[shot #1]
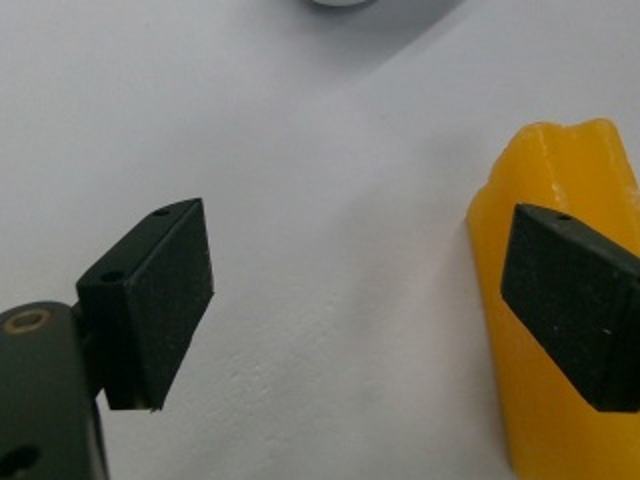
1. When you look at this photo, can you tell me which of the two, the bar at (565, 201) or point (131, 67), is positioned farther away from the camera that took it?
point (131, 67)
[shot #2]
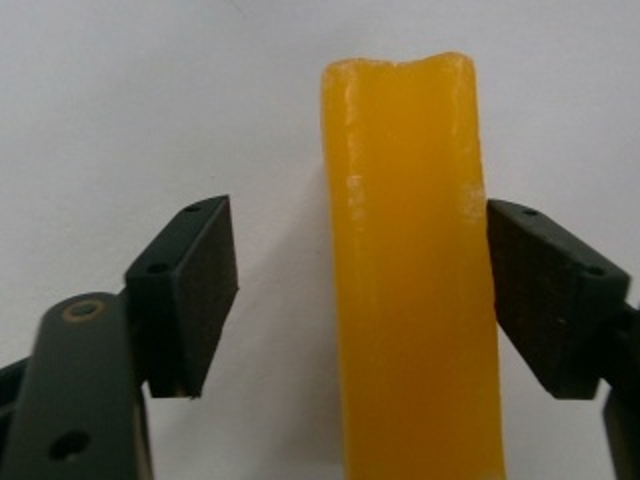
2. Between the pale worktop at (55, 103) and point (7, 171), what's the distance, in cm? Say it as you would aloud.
three centimetres
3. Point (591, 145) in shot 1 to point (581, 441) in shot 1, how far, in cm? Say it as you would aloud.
eight centimetres
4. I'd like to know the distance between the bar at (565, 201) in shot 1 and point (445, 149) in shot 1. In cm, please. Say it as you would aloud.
nine centimetres
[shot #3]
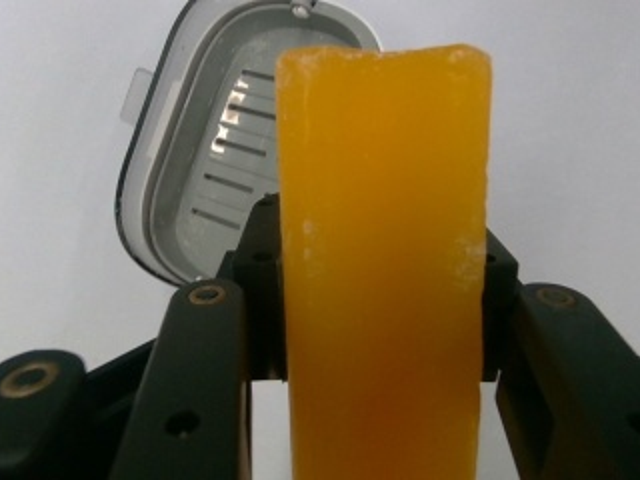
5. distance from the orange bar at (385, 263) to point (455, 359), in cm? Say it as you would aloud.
two centimetres
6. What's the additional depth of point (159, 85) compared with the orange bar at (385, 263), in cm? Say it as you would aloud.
ten centimetres
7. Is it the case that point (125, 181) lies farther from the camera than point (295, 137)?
yes
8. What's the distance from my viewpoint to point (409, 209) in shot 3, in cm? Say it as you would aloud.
seven centimetres
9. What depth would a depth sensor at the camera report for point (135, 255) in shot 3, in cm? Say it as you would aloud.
sixteen centimetres
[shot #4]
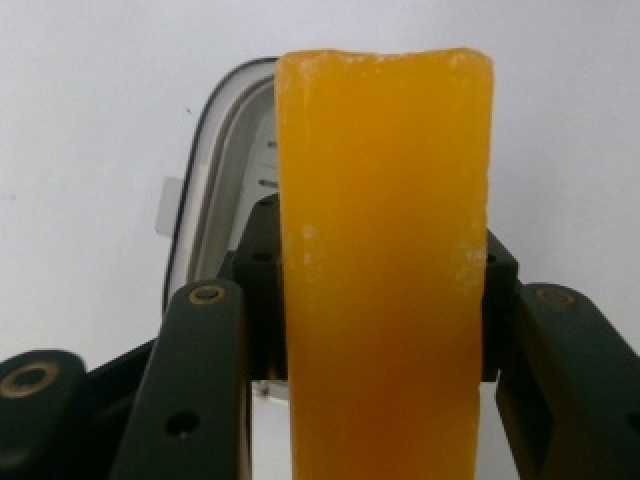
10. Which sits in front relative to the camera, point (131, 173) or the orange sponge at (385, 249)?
the orange sponge at (385, 249)
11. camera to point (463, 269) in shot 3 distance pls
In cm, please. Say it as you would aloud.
seven centimetres
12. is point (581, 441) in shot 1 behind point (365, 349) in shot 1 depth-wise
no
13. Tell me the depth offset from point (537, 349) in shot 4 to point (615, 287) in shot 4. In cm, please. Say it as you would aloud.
thirteen centimetres
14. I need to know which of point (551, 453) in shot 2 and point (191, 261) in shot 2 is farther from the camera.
point (551, 453) in shot 2
